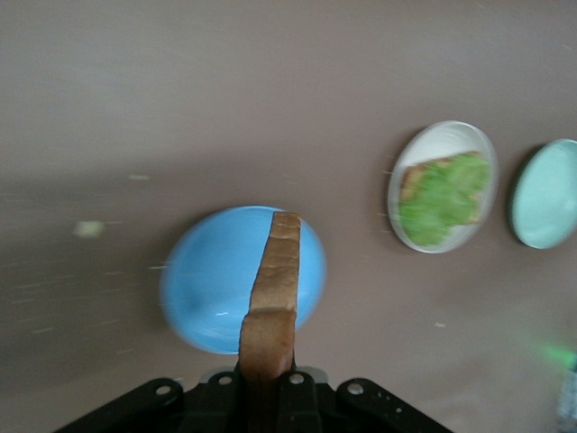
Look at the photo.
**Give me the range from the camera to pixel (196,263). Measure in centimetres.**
41.7

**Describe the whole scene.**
A black gripper at the bottom of the view holds a slice of bread in front of a blue dish on a plain greyish-brown surface. To the right are a white plate with lettuce on bread and a pale turquoise dish that looks empty. The image is somewhat blurry, and there is a small green glow near the lower right edge.

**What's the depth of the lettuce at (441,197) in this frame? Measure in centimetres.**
53.6

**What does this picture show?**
A gripper holds a slice of bread edge-on above a table with several dishes, one of which has bread and lettuce on it.

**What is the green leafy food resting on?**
A slice of bread on a white plate

